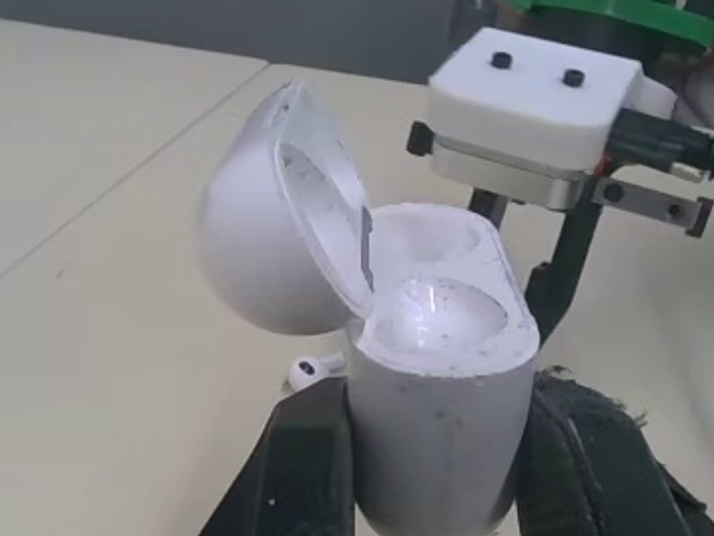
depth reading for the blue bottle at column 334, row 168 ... not in the image
